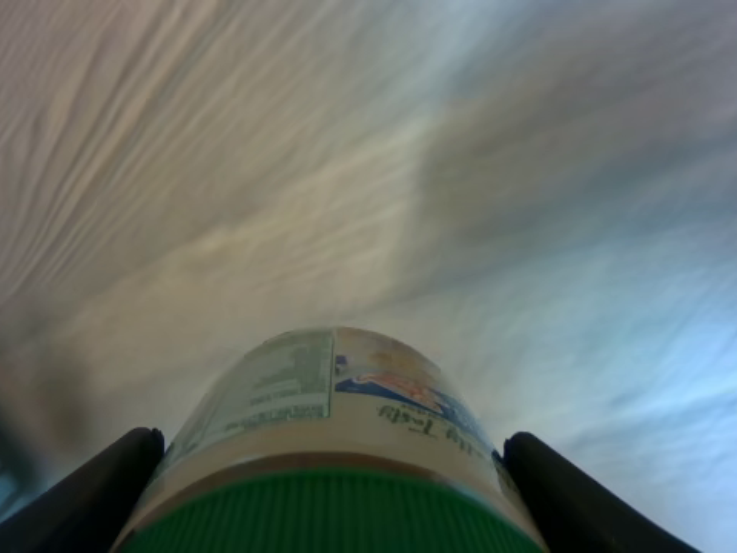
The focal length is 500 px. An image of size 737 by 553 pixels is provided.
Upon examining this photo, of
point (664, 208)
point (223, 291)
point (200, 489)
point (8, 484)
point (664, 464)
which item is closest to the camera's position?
point (200, 489)

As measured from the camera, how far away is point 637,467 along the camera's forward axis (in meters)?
0.258

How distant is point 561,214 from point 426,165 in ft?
0.203

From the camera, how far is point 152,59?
0.255 metres

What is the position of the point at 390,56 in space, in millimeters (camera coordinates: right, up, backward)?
(9, 94, -213)

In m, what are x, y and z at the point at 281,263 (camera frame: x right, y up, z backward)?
(-0.050, 0.007, -0.282)

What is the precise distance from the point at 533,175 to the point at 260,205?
0.141 metres

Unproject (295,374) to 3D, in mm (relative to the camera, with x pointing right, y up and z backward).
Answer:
(-13, -17, -85)

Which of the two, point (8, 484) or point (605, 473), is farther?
point (8, 484)

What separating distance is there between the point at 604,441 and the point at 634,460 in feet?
0.054

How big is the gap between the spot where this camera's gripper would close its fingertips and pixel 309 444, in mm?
31

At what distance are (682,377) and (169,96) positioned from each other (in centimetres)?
28.6

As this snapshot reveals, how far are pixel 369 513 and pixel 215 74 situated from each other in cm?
24.0

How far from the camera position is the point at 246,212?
0.906 ft

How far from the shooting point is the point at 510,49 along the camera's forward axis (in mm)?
196

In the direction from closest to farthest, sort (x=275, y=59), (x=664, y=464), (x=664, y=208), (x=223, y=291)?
(x=664, y=208), (x=275, y=59), (x=664, y=464), (x=223, y=291)

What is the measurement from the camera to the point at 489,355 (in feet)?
0.854

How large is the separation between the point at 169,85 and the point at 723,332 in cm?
28.6

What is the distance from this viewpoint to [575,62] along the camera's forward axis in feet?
0.626

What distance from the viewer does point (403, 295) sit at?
26.3 centimetres

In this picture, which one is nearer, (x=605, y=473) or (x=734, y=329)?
(x=734, y=329)

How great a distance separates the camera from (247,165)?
0.859 feet

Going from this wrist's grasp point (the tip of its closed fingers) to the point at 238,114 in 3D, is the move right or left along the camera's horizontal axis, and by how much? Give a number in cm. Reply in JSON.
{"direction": "left", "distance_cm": 6.1}

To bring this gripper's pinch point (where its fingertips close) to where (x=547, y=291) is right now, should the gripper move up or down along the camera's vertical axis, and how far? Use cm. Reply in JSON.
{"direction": "up", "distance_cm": 2.8}

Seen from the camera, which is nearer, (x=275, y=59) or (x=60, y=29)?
(x=275, y=59)

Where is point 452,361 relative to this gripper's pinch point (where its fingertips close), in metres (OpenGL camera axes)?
(0.050, -0.011, -0.175)

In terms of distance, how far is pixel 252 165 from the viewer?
261 millimetres
